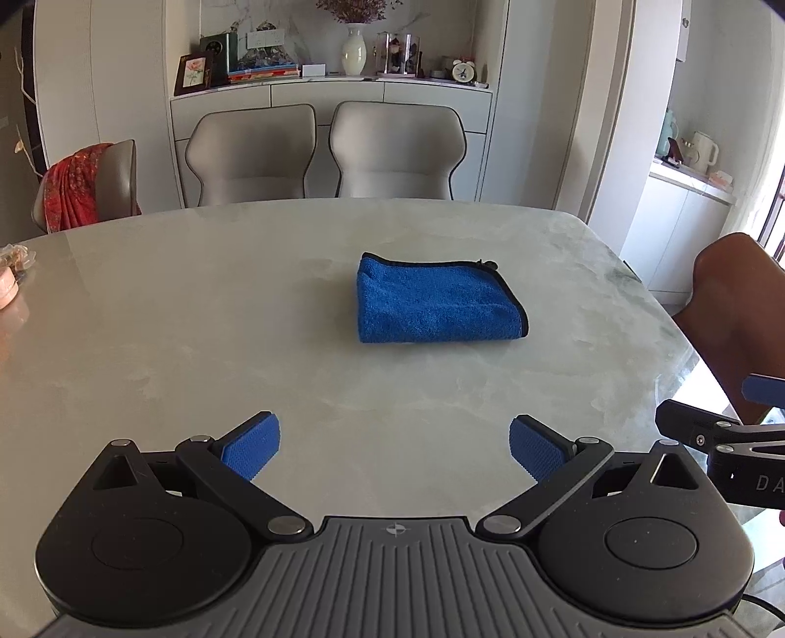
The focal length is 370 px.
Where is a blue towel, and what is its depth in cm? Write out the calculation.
Location: (438, 302)
Endpoints: (357, 298), (515, 296)
Size in the image = sqrt((515 - 357)^2 + (298 - 296)^2) = 158 px
Physical size: about 19.7 cm
Depth = focal length * physical size / size in the image = 370 * 19.7 / 158 = 46.1 cm
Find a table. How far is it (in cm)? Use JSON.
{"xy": [196, 319], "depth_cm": 42.0}
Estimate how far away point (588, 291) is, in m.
0.529
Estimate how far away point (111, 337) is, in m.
0.382
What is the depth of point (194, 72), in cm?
104.6
